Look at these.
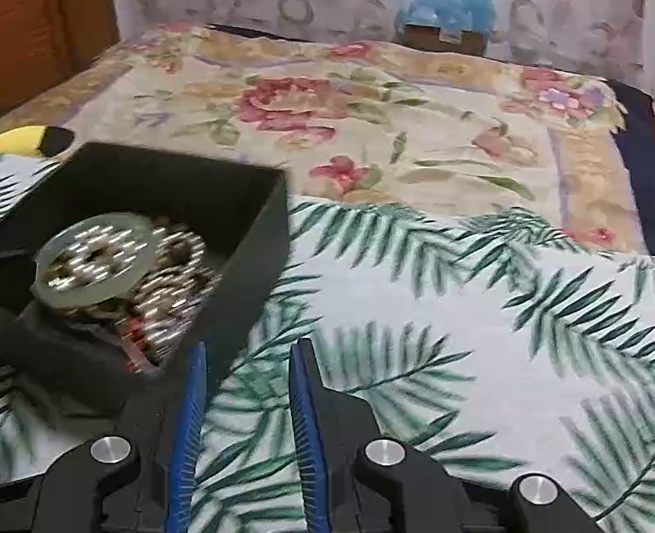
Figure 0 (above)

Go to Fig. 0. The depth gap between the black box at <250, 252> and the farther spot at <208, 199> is 5.2 centimeters.
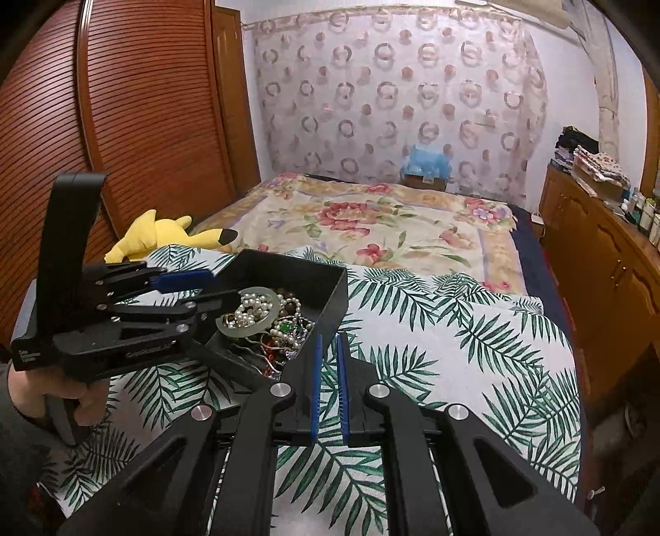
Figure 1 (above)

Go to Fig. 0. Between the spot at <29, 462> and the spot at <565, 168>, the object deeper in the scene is the spot at <565, 168>.
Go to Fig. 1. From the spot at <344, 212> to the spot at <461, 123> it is 125.5 centimeters.
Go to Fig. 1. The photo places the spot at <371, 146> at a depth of 178.9 centimeters.
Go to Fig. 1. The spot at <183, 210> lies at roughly 102.7 centimeters from the camera.
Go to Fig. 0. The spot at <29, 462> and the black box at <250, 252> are 13.8 centimeters apart.
